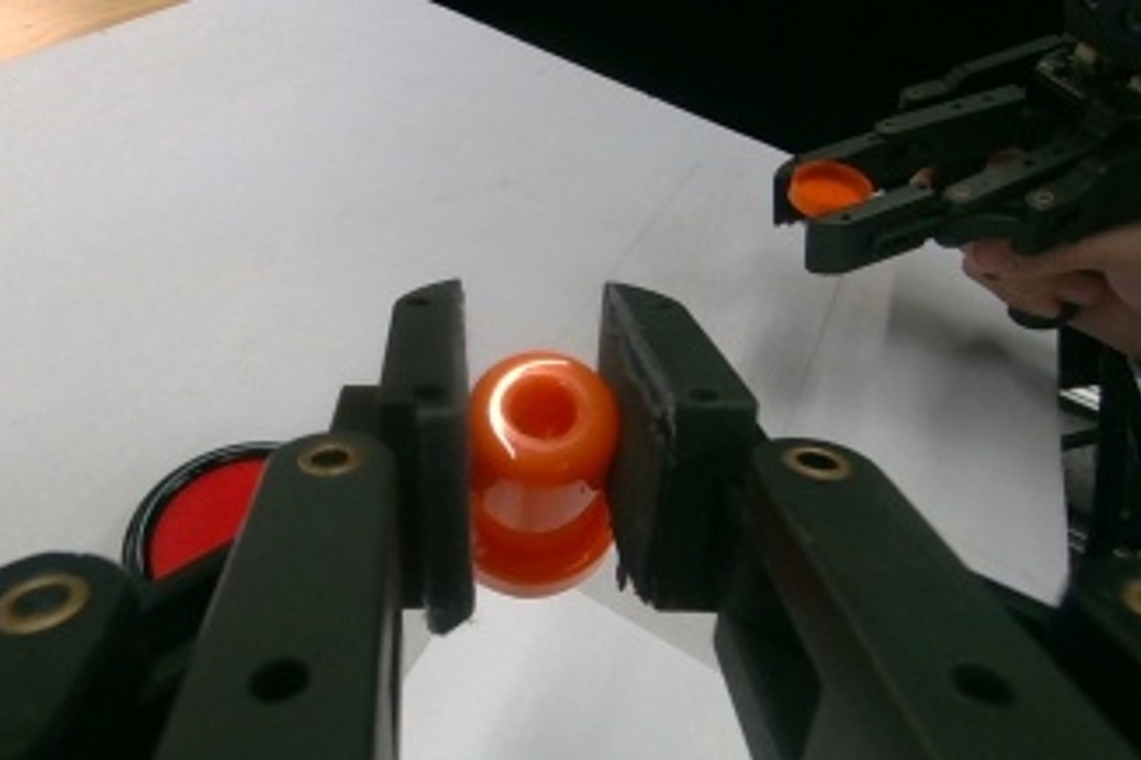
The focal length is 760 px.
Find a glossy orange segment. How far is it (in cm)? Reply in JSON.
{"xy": [831, 187], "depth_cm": 26.8}
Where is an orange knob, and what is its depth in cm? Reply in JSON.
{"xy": [544, 411], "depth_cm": 10.2}
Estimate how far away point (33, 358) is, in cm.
23.8
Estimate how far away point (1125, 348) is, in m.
0.301
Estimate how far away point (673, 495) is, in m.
0.082
